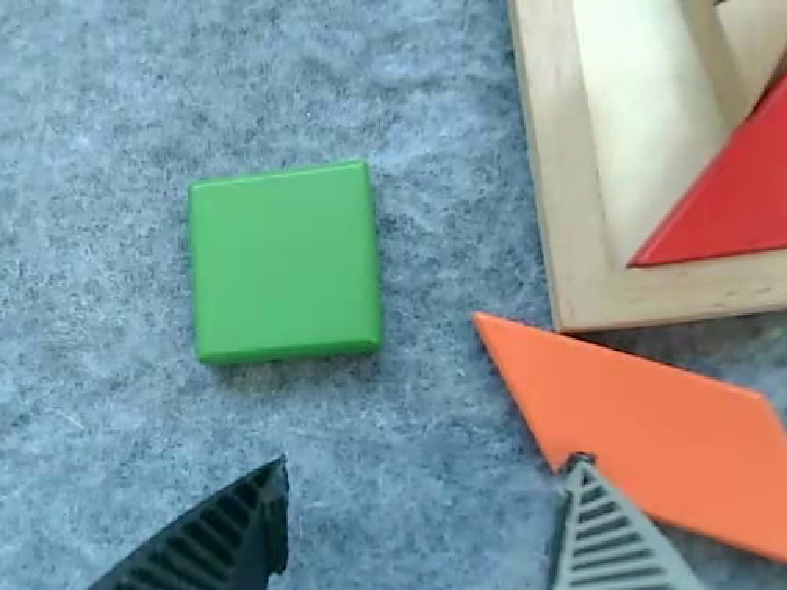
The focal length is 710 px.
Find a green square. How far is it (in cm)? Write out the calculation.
Pixel: (283, 260)
Endpoints: (191, 270), (379, 254)
Span in pixels = √((379 − 191)² + (270 − 254)²) = 189 px
Actual span ≈ 3.5 cm
Depth = focal length × actual span ÷ span in pixels = 710 × 3.5 ÷ 189 = 13.1 cm
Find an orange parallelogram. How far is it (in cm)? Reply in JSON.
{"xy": [657, 437], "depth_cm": 11.7}
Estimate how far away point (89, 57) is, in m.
0.148
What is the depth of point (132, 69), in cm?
14.6
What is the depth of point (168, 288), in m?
0.141
